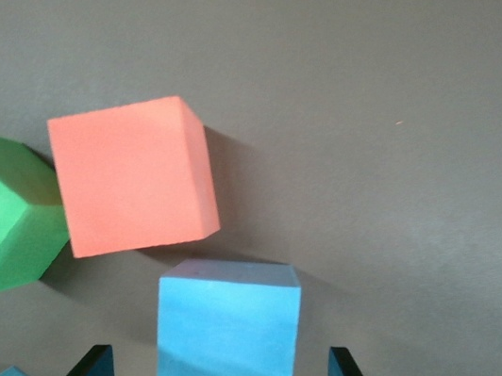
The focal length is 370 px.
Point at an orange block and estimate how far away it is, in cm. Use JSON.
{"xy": [134, 171], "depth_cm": 15.7}
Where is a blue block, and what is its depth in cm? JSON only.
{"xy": [228, 314], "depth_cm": 15.6}
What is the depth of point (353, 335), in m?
0.215
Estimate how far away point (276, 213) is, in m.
0.213
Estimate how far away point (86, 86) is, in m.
0.216
